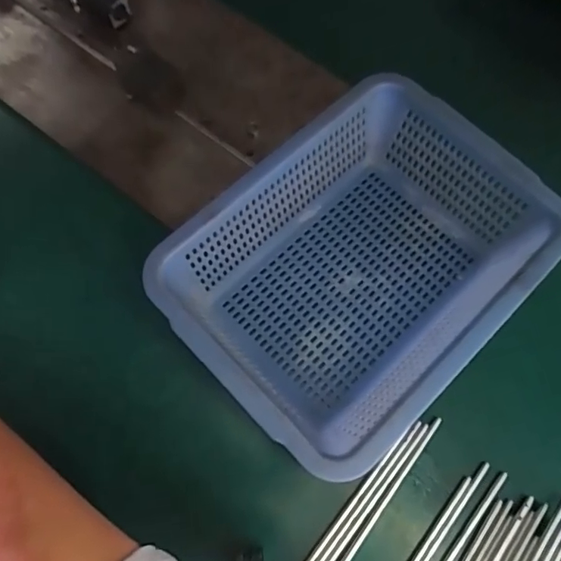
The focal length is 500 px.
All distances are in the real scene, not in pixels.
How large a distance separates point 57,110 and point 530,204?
1.539 feet

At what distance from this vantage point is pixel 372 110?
1.537 ft

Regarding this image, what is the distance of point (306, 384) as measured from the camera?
0.461 metres

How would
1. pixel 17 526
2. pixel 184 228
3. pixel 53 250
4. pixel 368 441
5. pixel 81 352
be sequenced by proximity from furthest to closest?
pixel 53 250
pixel 81 352
pixel 184 228
pixel 368 441
pixel 17 526

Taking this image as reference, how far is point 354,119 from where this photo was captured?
0.460 m

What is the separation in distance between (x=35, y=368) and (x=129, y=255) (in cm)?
12.7

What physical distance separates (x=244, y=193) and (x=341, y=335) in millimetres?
161

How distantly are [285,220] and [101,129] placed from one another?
0.213 meters

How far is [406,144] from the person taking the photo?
19.22 inches

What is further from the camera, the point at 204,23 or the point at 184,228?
the point at 204,23

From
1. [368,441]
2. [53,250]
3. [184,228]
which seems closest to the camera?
[368,441]

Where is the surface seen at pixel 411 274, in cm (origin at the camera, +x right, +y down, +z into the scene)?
(12.9, -0.6, 49.2)

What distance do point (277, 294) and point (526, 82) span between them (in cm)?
47.0

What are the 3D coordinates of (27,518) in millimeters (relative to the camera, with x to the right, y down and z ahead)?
(-118, 111, 241)

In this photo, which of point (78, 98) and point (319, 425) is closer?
point (319, 425)

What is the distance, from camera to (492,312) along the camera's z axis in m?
0.383

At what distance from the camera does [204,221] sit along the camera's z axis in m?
0.409

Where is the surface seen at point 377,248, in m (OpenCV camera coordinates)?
(0.097, -0.032, 0.501)

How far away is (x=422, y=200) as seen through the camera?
512 millimetres

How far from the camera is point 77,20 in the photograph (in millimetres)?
532

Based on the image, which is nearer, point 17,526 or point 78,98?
point 17,526

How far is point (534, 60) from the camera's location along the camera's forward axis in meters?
0.641

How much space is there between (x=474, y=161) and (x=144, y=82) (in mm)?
336
